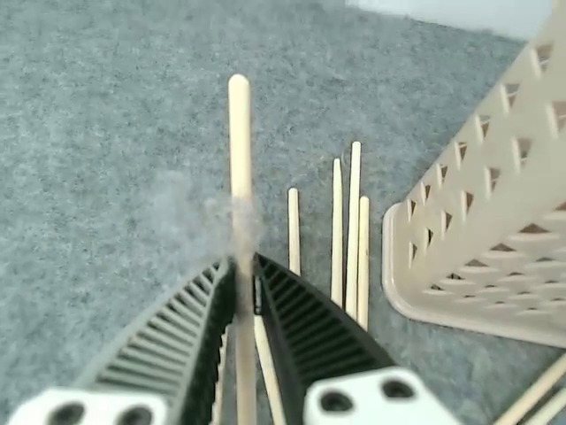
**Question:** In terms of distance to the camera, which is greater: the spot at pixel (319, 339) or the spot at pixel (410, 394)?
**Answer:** spot at pixel (319, 339)

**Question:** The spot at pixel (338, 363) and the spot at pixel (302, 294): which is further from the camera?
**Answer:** spot at pixel (302, 294)

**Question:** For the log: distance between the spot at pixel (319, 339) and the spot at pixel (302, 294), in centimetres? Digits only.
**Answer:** 2.1

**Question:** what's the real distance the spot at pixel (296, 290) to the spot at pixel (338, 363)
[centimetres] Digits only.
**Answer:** 3.2

